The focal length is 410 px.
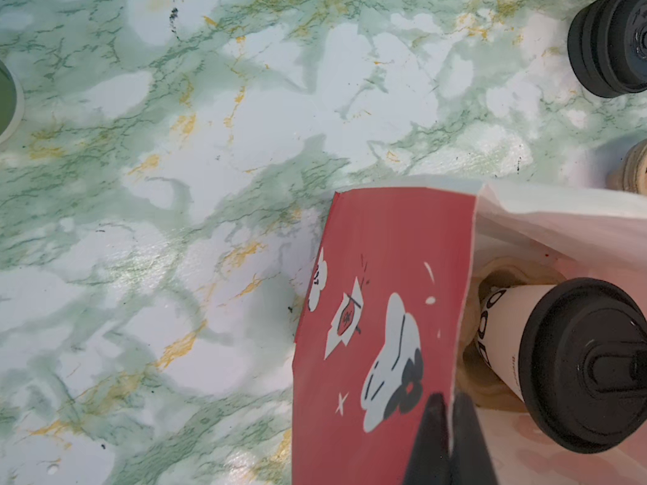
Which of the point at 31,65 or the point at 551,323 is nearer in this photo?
the point at 551,323

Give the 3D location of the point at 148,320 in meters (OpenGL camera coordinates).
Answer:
(-0.108, -0.044, -0.328)

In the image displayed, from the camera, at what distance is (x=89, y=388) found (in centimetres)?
33.0

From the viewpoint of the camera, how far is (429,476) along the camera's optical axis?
2.83 inches

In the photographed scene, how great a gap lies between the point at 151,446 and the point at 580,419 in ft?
0.90

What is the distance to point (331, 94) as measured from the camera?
1.055ft

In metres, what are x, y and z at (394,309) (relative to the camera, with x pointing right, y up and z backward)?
(0.022, -0.019, -0.127)

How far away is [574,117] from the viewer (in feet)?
1.10

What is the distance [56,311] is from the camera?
324mm

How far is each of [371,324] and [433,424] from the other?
6.3 centimetres

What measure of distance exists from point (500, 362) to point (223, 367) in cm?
19.2

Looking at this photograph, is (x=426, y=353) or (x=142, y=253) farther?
(x=142, y=253)

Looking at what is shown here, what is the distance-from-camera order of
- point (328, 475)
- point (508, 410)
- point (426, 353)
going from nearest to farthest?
point (426, 353)
point (328, 475)
point (508, 410)

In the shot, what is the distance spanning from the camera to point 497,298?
289 millimetres

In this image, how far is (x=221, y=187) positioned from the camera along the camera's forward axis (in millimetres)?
323

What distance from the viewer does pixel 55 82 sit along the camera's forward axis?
1.020 ft

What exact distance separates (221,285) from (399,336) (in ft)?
0.74

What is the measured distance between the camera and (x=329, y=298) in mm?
231

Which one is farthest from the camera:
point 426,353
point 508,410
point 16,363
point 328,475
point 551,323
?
point 16,363

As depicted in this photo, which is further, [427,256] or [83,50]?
[83,50]

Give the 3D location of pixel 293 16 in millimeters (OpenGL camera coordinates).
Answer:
(-23, 161, -314)

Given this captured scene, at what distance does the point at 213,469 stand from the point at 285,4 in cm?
31.4

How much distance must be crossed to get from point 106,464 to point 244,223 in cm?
16.1
